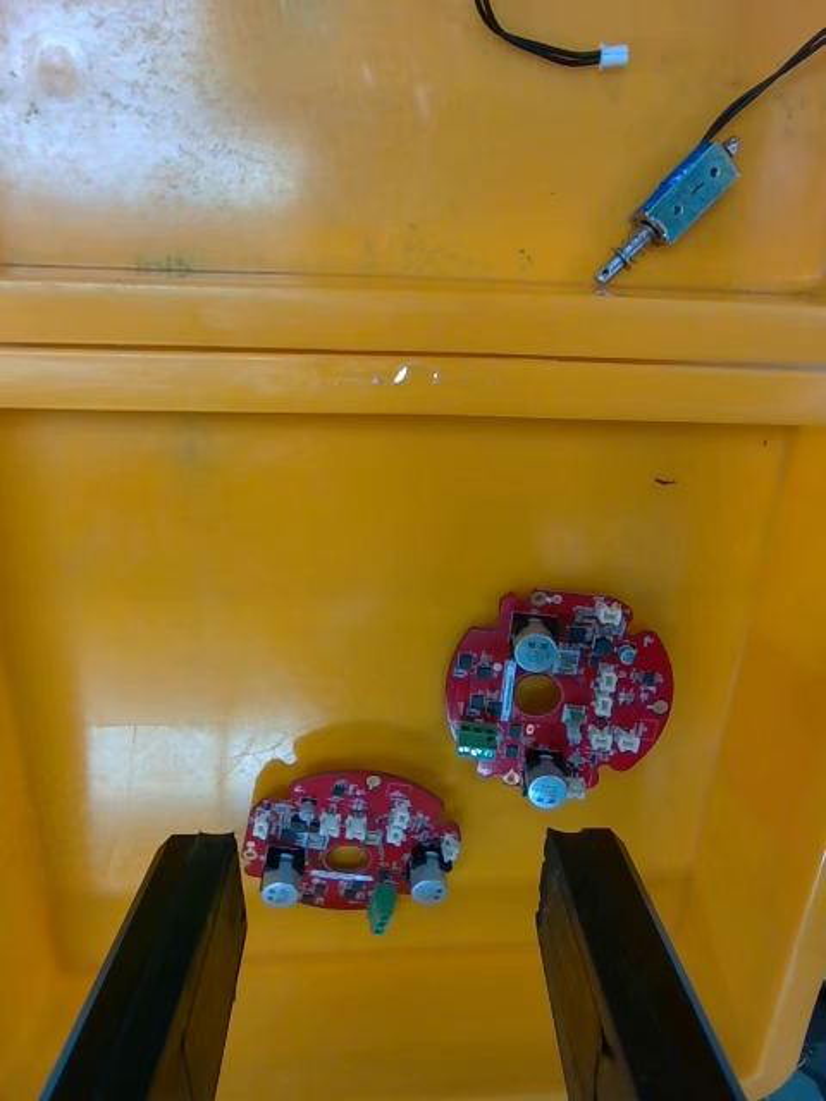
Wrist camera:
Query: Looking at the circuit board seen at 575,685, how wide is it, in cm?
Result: 9.0 cm.
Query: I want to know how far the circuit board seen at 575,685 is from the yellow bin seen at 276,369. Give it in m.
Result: 0.178 m.
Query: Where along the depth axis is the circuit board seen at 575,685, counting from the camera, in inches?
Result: 10.8 in.
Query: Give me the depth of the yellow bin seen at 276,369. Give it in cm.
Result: 17.1 cm.
